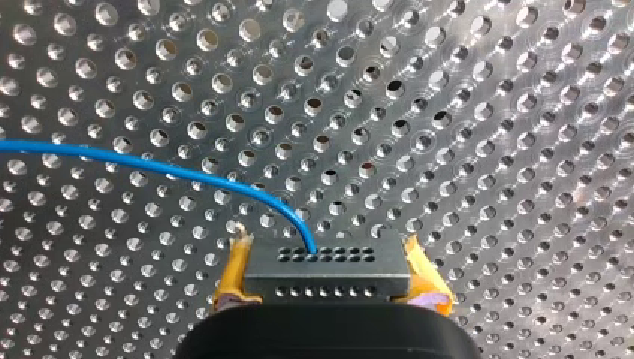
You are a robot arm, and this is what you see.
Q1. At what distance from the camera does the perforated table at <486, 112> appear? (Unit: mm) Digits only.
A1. 222

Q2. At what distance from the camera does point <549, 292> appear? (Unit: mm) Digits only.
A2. 278

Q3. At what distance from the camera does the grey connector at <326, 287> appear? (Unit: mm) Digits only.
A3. 113

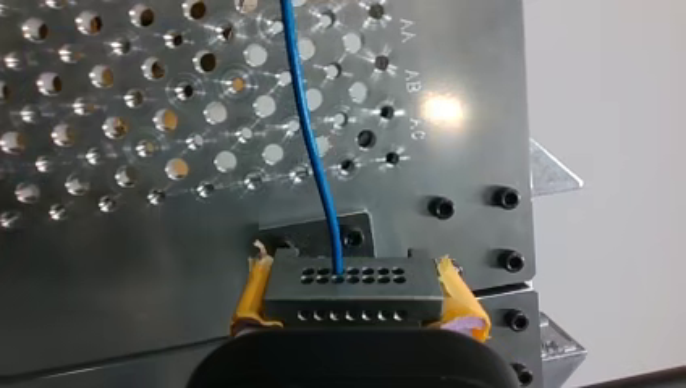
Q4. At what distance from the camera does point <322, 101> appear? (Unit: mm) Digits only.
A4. 202

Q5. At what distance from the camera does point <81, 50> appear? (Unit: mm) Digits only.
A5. 189

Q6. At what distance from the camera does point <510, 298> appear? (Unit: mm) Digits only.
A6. 231

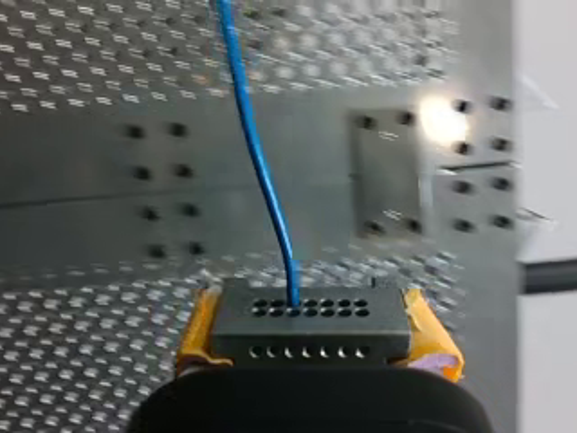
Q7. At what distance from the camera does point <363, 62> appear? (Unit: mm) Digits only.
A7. 398

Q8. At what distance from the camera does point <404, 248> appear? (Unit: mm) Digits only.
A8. 427

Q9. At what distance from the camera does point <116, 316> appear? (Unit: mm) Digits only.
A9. 432

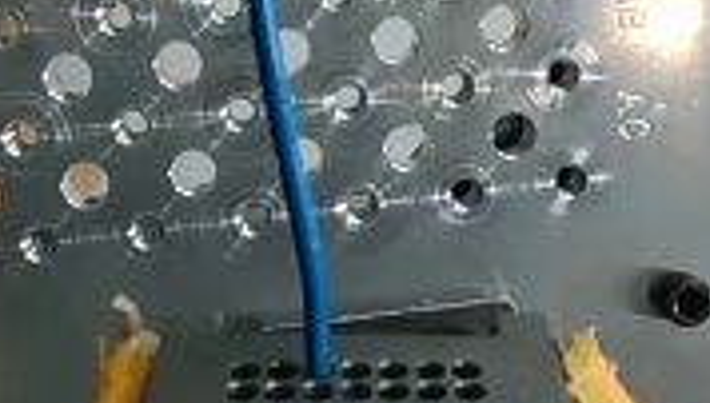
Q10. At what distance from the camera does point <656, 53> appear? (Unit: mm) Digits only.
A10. 223

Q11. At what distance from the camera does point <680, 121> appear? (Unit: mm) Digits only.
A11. 226

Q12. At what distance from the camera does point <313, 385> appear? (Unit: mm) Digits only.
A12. 117

